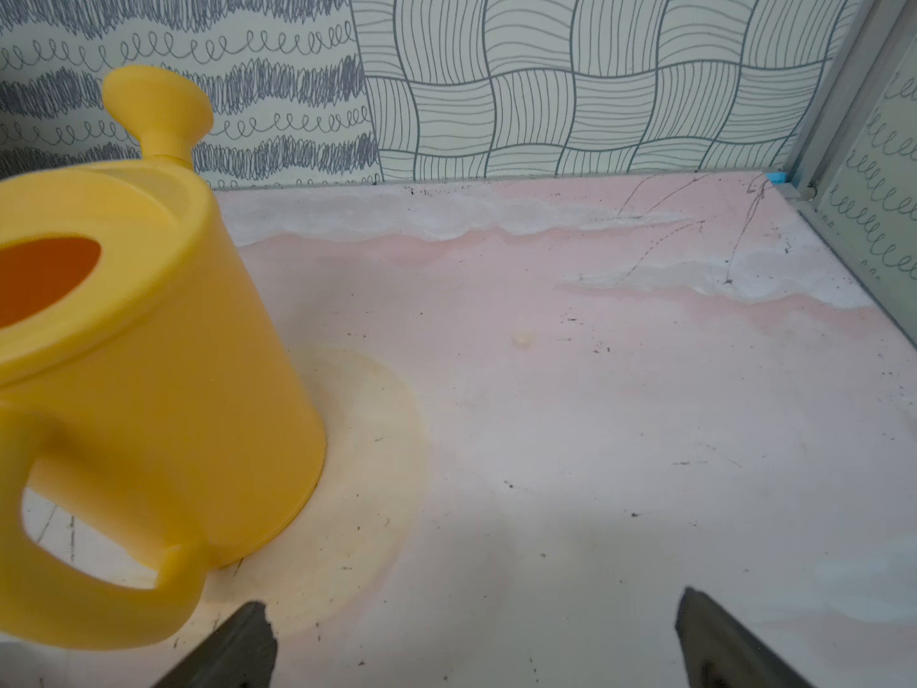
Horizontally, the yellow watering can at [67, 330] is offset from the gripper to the left.
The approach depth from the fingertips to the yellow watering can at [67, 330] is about 3 centimetres.
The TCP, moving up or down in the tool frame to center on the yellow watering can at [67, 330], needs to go 5 centimetres up.
